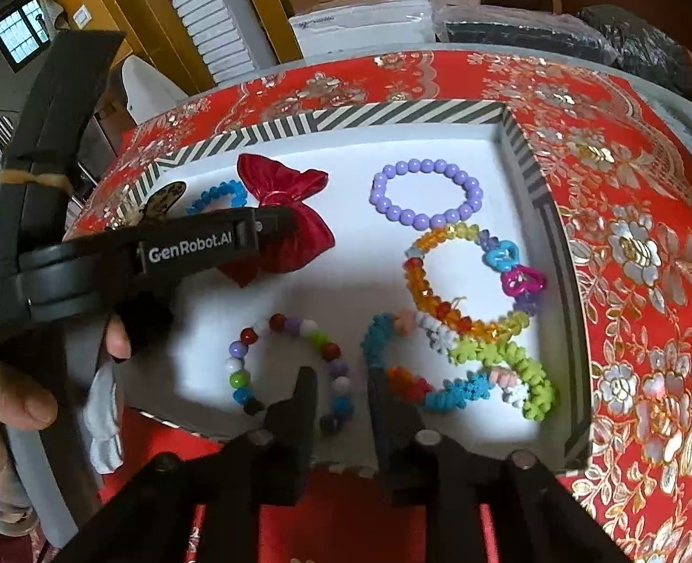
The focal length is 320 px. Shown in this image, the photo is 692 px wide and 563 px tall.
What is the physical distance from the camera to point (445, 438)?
0.251ft

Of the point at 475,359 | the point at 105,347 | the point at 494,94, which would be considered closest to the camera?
the point at 105,347

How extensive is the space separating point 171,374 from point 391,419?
148 millimetres

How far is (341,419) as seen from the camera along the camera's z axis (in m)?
0.131

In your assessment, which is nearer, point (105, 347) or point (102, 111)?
point (105, 347)

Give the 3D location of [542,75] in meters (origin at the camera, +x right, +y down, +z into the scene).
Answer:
(0.239, -0.254, 0.264)

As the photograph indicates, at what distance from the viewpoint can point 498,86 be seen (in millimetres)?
261

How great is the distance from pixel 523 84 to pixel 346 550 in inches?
16.60

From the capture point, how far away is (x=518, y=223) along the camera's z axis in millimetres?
164

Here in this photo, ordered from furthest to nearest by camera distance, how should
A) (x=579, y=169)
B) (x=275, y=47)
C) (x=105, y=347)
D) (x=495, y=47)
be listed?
(x=275, y=47) > (x=495, y=47) > (x=579, y=169) > (x=105, y=347)

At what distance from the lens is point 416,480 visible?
0.066 m

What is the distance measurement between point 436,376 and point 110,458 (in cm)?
14.9

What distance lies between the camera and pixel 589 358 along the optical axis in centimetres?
8.6

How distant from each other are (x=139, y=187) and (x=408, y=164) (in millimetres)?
251

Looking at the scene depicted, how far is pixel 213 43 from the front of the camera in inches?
30.55

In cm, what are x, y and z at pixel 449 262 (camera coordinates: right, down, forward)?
(5.5, -1.0, 16.1)

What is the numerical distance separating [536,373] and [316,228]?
13.9 cm

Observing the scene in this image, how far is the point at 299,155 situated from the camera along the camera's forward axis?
0.804 feet

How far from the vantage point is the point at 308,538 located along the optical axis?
0.106 m

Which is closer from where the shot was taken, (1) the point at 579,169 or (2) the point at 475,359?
(2) the point at 475,359

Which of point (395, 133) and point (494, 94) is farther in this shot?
point (494, 94)

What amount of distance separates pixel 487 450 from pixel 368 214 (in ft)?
0.487

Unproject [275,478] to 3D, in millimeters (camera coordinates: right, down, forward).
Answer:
(-17, 47, 64)
